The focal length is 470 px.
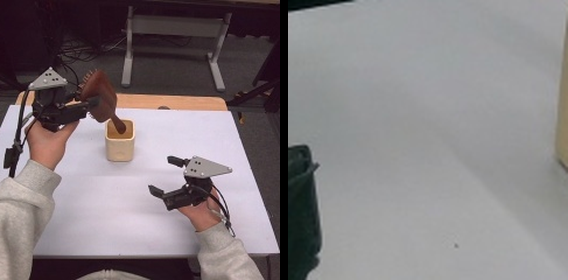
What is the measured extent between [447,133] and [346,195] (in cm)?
8.5

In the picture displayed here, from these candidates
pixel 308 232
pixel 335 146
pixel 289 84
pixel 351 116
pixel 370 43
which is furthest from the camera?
pixel 370 43

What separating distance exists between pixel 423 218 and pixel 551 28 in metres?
0.290

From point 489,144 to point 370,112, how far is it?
0.324ft

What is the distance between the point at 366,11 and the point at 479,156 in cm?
28.1

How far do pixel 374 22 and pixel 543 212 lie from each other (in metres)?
0.315

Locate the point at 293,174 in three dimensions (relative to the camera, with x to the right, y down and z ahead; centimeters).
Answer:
(-2.3, 0.6, 8.5)

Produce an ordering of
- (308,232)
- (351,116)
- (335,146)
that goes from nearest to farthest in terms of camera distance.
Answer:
(308,232)
(335,146)
(351,116)

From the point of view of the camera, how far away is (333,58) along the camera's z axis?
1.440 ft

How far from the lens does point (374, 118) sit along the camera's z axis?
0.357 m

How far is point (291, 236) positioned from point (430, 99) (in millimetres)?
296

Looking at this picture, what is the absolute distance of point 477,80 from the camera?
0.395 m

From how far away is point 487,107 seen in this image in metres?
0.359

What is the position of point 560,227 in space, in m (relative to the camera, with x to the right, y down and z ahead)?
(0.075, 0.049, 0.255)

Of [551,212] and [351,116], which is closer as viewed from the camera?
[551,212]

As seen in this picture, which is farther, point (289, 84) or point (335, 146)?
point (289, 84)

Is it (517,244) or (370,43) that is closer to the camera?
(517,244)

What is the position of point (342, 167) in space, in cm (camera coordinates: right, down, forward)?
(-5.4, 1.8, 31.4)

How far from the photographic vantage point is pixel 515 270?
9.28 inches

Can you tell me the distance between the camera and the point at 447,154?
0.316 metres

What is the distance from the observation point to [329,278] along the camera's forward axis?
24.4 centimetres

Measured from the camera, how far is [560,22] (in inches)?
19.07

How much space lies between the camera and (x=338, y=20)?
0.510m
